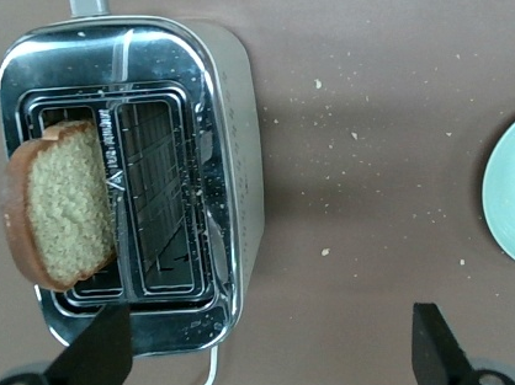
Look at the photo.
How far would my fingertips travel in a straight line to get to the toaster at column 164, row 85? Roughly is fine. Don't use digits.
eight inches
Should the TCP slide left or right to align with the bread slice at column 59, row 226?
left
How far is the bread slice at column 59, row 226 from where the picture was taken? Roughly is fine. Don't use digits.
twelve inches
